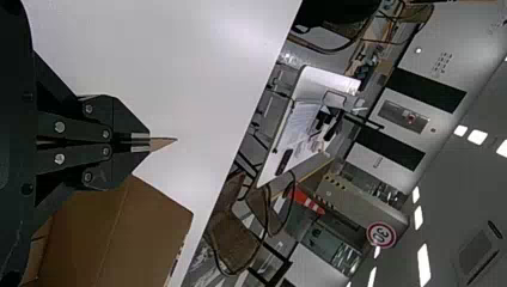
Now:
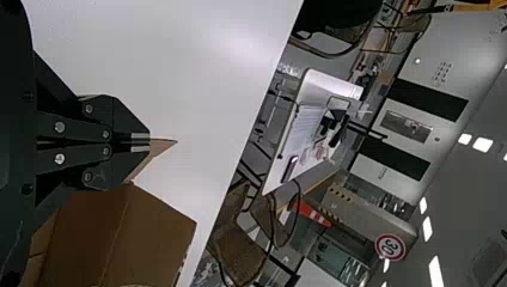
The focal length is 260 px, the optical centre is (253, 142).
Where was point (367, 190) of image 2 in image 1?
[362, 179]
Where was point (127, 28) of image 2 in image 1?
[126, 50]
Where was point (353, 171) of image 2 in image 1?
[349, 160]
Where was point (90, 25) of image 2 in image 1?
[91, 51]
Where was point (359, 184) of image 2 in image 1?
[354, 173]
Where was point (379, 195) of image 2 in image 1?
[374, 184]
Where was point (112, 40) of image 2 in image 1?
[112, 62]
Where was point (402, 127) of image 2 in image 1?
[399, 117]
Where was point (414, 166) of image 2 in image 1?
[409, 156]
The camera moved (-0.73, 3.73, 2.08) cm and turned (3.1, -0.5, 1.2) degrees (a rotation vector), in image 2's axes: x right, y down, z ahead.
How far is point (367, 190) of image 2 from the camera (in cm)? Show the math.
In image 1: (362, 179)
Lens distortion: small
With the camera's turn undone = (362, 179) rotated by (-3.1, 0.5, -1.2) degrees = (367, 191)
Shift in y = 191 - 190 = 1 px, too small to triangulate
Estimated depth ≈ 812.7 cm
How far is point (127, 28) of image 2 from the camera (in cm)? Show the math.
In image 1: (126, 50)
Lens distortion: small
With the camera's turn undone = (126, 50) rotated by (-3.1, 0.5, -1.2) degrees = (129, 68)
Shift in y = 68 - 28 = 40 px
Pixels from centre = 68 - 142 = -74 px
Depth = (focal length * move down - pixels from centre * move ahead) / shift = (260 * 3.73 - (-74) * 2.08) / 40 = (969.8 - (-153.92)) / 40 = 1123.72 / 40 = 28.1 cm
